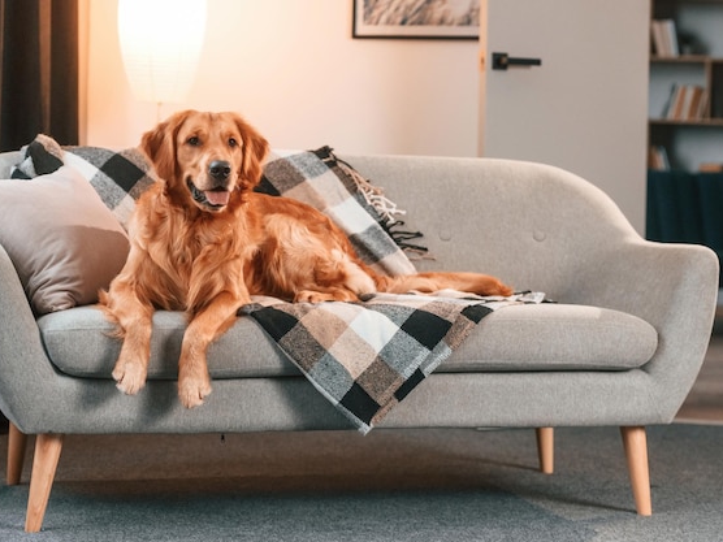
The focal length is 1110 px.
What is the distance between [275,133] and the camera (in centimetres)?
476

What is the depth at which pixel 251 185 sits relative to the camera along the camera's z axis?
250 cm

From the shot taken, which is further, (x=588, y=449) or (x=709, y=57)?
(x=709, y=57)

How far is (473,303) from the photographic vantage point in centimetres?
245

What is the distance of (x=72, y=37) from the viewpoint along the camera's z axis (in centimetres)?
421

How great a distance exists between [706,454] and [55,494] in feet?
6.04

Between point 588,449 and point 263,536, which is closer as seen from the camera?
point 263,536

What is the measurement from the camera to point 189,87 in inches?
171

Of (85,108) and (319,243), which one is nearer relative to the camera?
(319,243)

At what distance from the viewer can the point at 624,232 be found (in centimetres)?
299

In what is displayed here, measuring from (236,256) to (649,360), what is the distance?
37.4 inches

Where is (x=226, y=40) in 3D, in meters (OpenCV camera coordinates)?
(-0.57, -0.98, 4.71)

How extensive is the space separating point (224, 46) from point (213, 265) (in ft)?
8.21

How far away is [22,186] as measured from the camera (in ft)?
8.29

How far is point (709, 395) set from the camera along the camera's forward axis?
4354mm

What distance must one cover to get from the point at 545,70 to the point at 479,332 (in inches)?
86.1

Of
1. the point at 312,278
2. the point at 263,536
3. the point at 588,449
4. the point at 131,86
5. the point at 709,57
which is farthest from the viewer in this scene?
the point at 709,57

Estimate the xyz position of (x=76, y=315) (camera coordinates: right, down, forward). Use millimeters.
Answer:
(-583, 90, 2255)

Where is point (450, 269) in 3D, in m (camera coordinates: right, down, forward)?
(0.25, 0.00, 3.09)

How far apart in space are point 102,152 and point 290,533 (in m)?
1.22

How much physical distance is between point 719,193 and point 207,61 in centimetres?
314

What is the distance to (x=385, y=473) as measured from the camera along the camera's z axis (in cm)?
291

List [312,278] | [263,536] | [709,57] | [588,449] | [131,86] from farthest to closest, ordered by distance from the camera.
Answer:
[709,57] → [131,86] → [588,449] → [312,278] → [263,536]
